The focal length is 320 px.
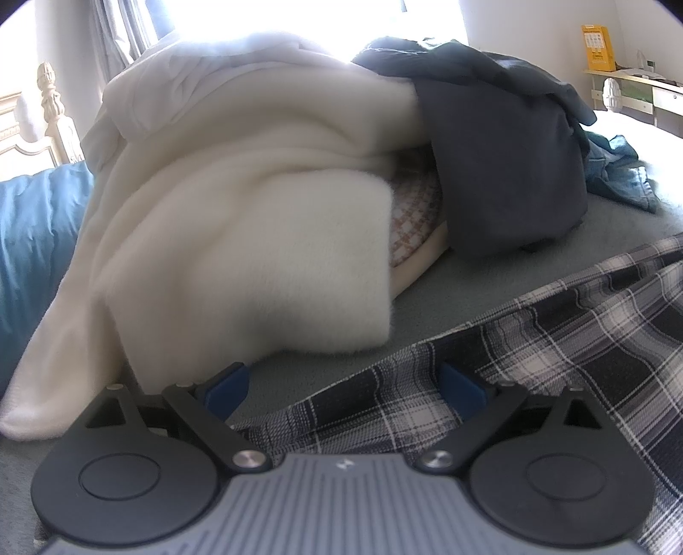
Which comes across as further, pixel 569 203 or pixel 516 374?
pixel 569 203

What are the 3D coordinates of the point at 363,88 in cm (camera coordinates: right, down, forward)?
(1.3, -12.6, 17.2)

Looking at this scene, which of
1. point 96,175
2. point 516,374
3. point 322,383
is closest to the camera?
point 516,374

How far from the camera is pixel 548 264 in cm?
17.4

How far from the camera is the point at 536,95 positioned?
0.16 meters

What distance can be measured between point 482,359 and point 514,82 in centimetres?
16.5

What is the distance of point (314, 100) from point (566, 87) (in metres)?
0.18

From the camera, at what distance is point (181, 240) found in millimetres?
144

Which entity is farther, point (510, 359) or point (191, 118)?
point (191, 118)

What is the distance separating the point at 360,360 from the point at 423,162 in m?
0.18

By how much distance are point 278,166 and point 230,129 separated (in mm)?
45

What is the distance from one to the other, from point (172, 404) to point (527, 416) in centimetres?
10.1

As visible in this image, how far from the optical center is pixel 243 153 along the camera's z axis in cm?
17.8

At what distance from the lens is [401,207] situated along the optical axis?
0.638 ft

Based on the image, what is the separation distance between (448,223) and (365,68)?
11.4 centimetres

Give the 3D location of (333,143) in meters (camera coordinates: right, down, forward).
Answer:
(-0.007, -0.097, 0.196)

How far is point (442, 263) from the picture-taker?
7.82 inches

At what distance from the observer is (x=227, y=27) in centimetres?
13.4

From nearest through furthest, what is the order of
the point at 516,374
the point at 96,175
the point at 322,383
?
the point at 516,374 < the point at 322,383 < the point at 96,175

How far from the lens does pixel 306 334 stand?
0.513 feet

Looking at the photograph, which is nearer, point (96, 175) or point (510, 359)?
point (510, 359)

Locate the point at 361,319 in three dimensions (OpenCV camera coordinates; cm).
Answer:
(0.9, 1.4, 15.4)

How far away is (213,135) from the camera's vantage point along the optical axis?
180mm
